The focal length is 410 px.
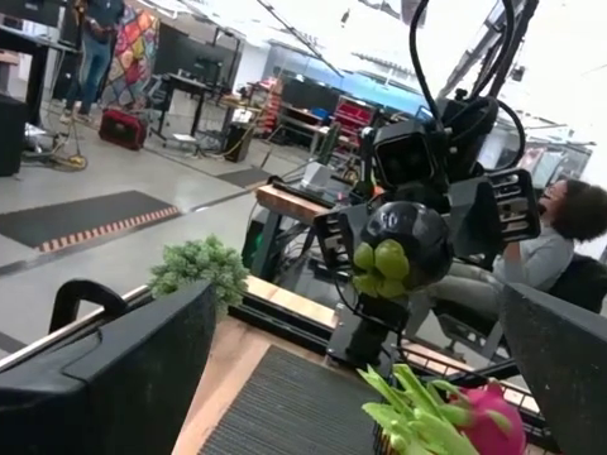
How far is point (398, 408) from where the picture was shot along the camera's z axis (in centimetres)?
40.2

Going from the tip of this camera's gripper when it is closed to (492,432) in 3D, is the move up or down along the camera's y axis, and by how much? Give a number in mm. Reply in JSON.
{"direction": "down", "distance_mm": 215}

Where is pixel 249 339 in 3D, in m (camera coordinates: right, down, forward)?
(-0.088, 0.187, 0.688)

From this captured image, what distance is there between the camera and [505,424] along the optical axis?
45.9 centimetres

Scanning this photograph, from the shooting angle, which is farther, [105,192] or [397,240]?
[105,192]

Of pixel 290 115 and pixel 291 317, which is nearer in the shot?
pixel 291 317

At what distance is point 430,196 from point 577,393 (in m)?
0.28

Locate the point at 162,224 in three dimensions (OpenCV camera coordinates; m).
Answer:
(-1.115, -0.025, 3.330)

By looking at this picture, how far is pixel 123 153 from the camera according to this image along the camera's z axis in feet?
16.15

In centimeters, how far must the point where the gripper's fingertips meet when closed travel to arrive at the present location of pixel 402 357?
63.6

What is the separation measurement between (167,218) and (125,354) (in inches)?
141.16

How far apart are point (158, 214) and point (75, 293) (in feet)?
9.95

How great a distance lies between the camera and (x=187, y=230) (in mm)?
3385

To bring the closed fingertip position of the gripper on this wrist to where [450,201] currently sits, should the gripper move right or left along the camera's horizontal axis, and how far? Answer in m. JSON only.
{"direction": "right", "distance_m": 0.105}

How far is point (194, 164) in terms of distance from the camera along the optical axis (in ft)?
17.55

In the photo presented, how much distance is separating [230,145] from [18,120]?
109.46 inches

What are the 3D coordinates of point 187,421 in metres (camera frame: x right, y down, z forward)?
(-0.137, 0.231, 0.493)

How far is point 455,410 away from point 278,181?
1623mm

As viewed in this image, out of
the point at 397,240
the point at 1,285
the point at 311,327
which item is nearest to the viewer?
the point at 397,240

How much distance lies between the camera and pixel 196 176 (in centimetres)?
503.0

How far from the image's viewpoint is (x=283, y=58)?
5.31 meters

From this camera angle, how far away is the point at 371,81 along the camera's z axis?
5.07 metres

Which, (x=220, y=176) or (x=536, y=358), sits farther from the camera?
(x=220, y=176)

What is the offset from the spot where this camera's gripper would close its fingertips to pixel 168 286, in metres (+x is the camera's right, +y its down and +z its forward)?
(-0.214, 0.067, 0.505)

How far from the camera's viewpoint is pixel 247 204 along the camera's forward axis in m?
4.56

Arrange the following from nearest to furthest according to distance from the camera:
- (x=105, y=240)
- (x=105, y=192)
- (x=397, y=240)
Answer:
(x=397, y=240) < (x=105, y=240) < (x=105, y=192)

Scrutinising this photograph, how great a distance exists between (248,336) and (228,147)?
5295mm
